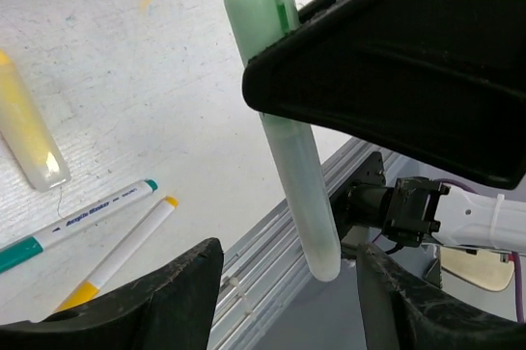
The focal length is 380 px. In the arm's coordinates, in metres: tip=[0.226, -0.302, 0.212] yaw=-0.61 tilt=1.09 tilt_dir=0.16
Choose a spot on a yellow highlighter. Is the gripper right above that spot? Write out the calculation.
Yellow highlighter: pixel (29, 139)
Spot straight below the gripper: (68, 193)
Offset right in the picture ≈ -0.024 m
Offset up in the picture ≈ 0.039 m
Picture right, in the arm's axes = (cos(yaw), sin(yaw)) = (cos(-0.61), sin(-0.61)) = (0.820, -0.573)
Picture up, in the arm's axes = (-sin(yaw), cos(yaw)) = (0.573, 0.820)
Move = offset right * picture right + offset up * picture up = -0.024 * (0.820, -0.573) + 0.039 * (0.573, 0.820) = (0.003, 0.046) m
Goal = tip + move = (0.226, -0.302) + (0.003, 0.046) = (0.229, -0.256) m
Length of the move = sqrt(0.003^2 + 0.046^2) = 0.046 m
Lined up (within 0.02 m)? 0.046 >= 0.02, so no
